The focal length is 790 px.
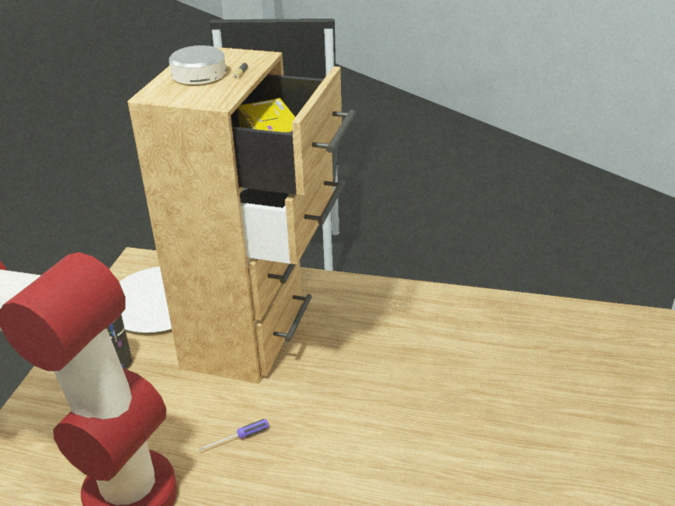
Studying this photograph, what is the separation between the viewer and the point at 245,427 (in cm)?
132.2

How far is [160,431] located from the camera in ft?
4.415

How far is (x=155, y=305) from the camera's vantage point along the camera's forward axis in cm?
162.1

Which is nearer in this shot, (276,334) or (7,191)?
(276,334)

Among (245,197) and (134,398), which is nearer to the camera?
(134,398)

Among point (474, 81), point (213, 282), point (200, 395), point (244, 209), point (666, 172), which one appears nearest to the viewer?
point (244, 209)

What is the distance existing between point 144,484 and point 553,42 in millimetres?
2824

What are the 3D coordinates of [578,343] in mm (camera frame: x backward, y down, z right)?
(-1499, 172, 457)

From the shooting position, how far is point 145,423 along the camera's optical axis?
1125mm

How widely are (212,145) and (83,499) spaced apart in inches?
22.31

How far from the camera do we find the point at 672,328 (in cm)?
152.7

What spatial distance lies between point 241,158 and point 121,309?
0.287 metres

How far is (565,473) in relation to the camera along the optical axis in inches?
49.25

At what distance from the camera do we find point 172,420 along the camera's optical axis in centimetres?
136.6

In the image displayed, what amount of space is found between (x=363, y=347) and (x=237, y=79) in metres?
0.568

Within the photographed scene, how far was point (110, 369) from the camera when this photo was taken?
106.8cm

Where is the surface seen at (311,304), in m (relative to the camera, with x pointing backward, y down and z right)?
(-1.616, 0.106, -0.053)
